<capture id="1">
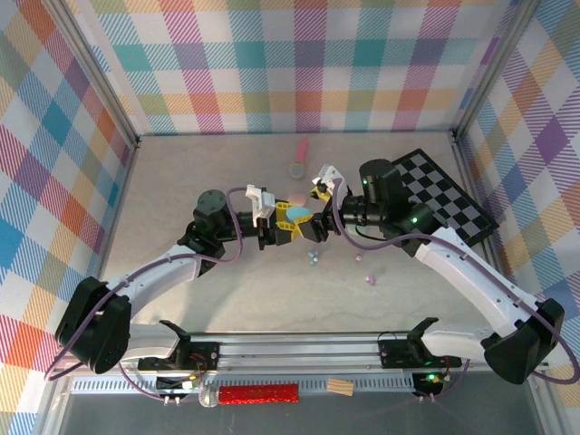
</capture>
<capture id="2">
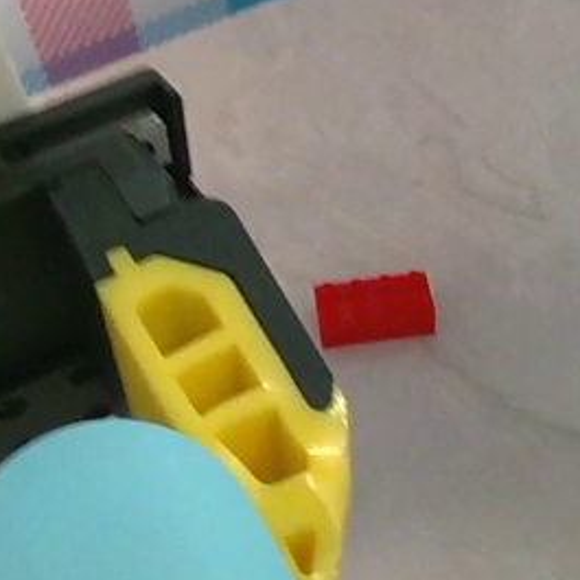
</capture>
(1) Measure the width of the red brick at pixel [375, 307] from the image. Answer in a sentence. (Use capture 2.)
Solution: Measured across, the red brick at pixel [375, 307] comes to 1.5 inches.
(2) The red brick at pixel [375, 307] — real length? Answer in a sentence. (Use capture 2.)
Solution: The actual length of the red brick at pixel [375, 307] is close to 2.6 inches.
